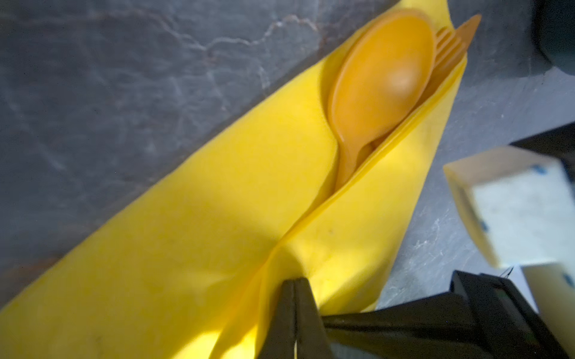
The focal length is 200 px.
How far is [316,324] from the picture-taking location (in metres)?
0.07

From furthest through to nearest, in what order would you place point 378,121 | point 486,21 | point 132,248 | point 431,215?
1. point 431,215
2. point 486,21
3. point 378,121
4. point 132,248

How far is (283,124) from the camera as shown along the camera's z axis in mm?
71

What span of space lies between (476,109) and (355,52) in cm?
12.8

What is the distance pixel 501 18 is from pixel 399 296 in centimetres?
20.3

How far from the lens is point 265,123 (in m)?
0.07

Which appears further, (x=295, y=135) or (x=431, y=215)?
(x=431, y=215)

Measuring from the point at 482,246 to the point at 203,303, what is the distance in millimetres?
99

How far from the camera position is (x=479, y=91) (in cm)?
13.4

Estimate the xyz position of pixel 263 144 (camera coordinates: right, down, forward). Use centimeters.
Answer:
(-0.9, -1.0, 7.0)

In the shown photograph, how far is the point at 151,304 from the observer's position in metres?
0.07

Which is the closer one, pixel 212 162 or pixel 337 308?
pixel 212 162

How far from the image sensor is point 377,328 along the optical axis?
0.342ft

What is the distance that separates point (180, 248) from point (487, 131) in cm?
22.1

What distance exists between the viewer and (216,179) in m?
0.07

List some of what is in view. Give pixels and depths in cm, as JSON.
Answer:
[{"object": "knife", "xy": [466, 27], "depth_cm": 10.1}, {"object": "spoon", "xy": [382, 81], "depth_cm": 7.8}, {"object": "fork", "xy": [448, 46], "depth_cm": 8.8}]

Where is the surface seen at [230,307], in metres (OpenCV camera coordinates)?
(-0.025, 0.051, 0.083)

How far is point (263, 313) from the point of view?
0.277 ft
